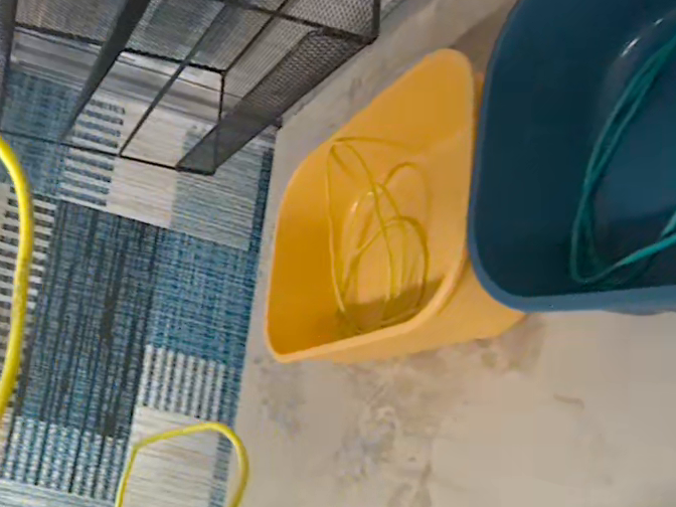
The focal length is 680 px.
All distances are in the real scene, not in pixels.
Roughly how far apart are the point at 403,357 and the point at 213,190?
43.9 cm

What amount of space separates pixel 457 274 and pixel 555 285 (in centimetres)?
4.3

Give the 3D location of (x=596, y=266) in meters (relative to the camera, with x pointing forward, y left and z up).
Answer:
(0.389, -0.115, -0.006)

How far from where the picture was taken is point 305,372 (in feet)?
2.13

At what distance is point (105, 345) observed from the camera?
780 mm

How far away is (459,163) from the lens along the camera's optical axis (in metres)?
0.52

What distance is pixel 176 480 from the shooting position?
0.80 m

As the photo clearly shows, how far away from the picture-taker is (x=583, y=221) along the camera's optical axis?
403mm

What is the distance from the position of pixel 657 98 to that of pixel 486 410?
175mm

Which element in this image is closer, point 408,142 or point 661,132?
point 661,132

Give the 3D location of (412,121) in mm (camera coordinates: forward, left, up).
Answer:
(525, -45, 86)

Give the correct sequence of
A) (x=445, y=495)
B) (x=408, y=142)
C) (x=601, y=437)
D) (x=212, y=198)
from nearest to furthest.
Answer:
(x=601, y=437), (x=445, y=495), (x=408, y=142), (x=212, y=198)

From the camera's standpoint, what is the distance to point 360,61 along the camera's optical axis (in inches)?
27.73

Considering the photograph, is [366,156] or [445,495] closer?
[445,495]

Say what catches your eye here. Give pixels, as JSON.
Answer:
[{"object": "orange bin", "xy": [382, 343]}]

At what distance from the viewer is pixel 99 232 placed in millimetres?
801

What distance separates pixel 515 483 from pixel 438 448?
0.215 ft

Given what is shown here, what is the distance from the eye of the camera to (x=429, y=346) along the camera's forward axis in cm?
47.6
